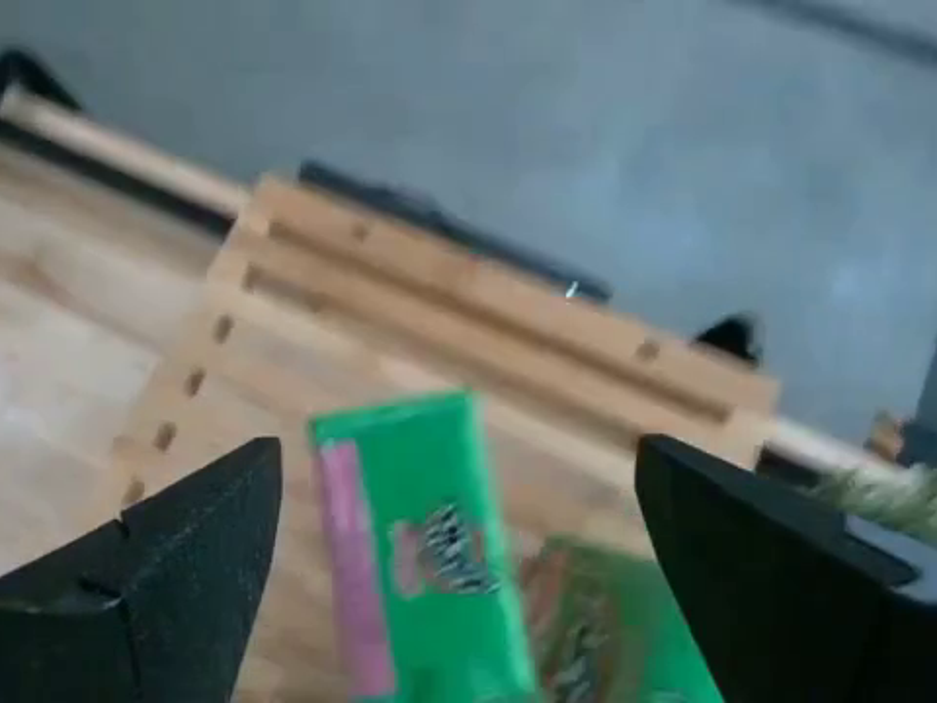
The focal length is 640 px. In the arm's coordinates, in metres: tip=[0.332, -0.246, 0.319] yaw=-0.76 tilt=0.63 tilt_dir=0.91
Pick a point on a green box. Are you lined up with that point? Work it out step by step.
Green box: at (414, 528)
Where the gripper would land if lowered vertically: (464, 475)
Gap right in the image ~ -0.012 m
Gap up in the image ~ -0.012 m
Image right, in the arm's axes = (cos(yaw), sin(yaw)) = (cos(-0.76), sin(-0.76)) = (0.725, -0.689)
Image up, in the arm's axes = (-sin(yaw), cos(yaw)) = (0.689, 0.725)
Move = gap right * image right + gap up * image up = -0.012 * (0.725, -0.689) + (-0.012) * (0.689, 0.725) = (-0.017, 0.000) m
Target = tip + move = (0.332, -0.246) + (-0.017, 0.000) = (0.315, -0.246) m
Length of the move = sqrt((-0.017)**2 + 0.000**2) = 0.017 m
Lined up (within 0.02 m)? 0.017 < 0.02, so yes
